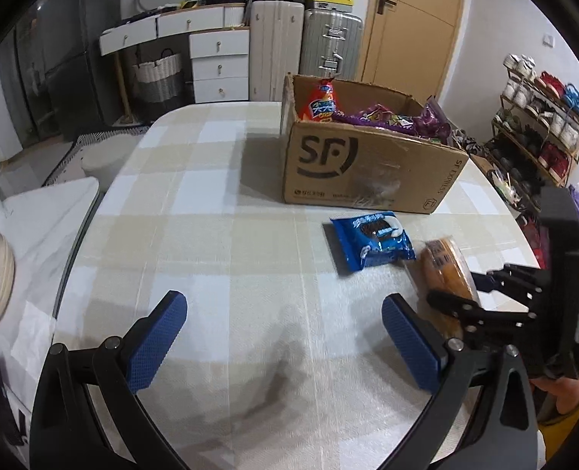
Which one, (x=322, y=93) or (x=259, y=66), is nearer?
(x=322, y=93)

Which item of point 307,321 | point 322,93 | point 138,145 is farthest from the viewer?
point 138,145

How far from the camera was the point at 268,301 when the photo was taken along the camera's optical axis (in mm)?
225

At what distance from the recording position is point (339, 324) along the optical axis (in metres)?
0.215

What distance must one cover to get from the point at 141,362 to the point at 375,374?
0.662 ft

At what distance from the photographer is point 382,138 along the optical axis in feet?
0.737

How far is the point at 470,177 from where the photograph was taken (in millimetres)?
429

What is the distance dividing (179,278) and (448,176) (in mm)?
353

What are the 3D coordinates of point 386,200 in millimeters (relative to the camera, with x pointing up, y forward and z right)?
(47, 300, 132)

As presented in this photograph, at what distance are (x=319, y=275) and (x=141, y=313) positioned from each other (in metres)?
0.193

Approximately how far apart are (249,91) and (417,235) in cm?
170.6

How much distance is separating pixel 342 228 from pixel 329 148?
9.2 centimetres

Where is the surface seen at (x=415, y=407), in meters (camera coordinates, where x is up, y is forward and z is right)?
(-0.172, 0.160, 0.125)

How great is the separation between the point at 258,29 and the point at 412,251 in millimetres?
1694

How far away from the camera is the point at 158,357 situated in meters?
0.074

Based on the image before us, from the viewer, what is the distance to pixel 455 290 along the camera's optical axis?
0.194 meters

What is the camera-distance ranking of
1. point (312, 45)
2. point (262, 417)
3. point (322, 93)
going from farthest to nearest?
point (312, 45) > point (322, 93) > point (262, 417)

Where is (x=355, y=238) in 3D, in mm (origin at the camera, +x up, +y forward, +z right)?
(-4, 250, 72)

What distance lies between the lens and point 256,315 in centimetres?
21.4

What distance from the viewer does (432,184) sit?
0.885 ft

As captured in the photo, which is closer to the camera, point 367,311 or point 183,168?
point 367,311

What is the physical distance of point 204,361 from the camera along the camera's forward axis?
0.180 metres

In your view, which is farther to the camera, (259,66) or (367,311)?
(259,66)
